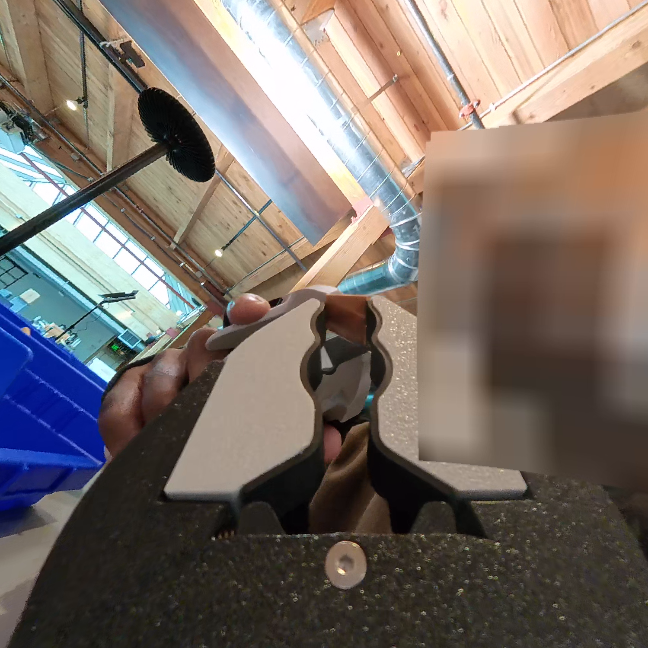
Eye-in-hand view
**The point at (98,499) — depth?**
About 0.07 m.

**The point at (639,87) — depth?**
About 1.69 m.

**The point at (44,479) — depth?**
About 0.27 m.

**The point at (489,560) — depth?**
About 0.05 m.

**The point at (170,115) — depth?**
About 1.54 m.

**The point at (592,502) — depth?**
About 0.06 m.

